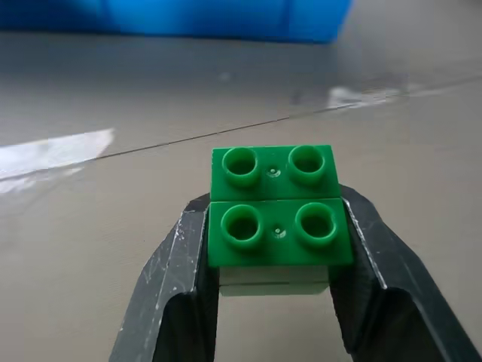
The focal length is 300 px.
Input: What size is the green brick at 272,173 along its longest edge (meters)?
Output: 0.032 meters
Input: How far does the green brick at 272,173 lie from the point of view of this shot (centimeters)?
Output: 7.9 centimeters
